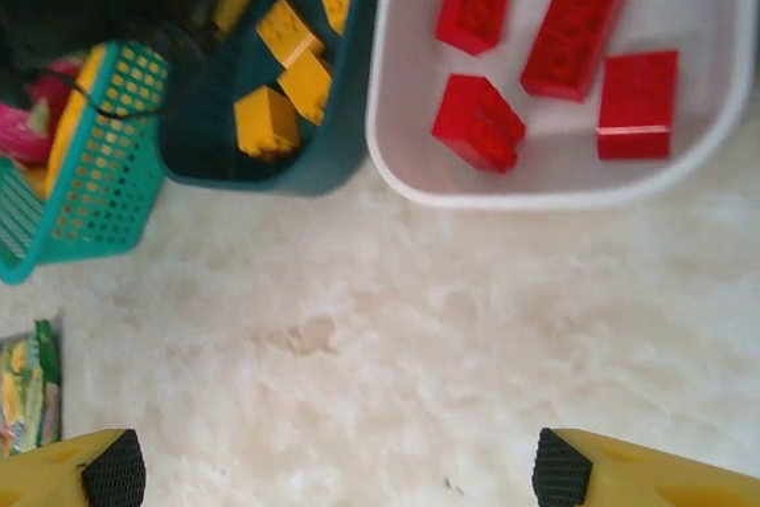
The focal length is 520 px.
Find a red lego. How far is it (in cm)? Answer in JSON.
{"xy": [588, 0], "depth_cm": 26.4}
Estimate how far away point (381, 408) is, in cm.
32.1
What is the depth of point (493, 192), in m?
0.298
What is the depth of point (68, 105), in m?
0.458
